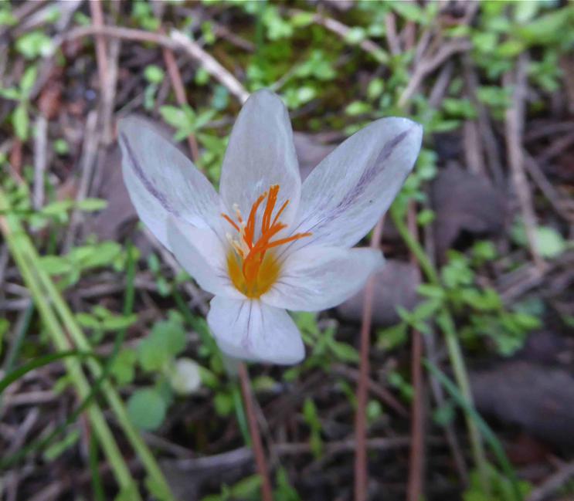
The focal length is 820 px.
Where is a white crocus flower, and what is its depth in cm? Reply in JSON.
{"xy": [270, 220], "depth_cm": 12.3}
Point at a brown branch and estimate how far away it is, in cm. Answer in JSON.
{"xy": [168, 43], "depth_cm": 17.8}
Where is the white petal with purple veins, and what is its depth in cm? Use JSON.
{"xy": [321, 276], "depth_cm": 11.9}
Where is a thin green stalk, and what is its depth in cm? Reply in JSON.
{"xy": [450, 346], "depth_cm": 15.1}
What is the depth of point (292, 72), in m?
0.174
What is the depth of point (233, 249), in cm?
12.9
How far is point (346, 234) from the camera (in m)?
0.120
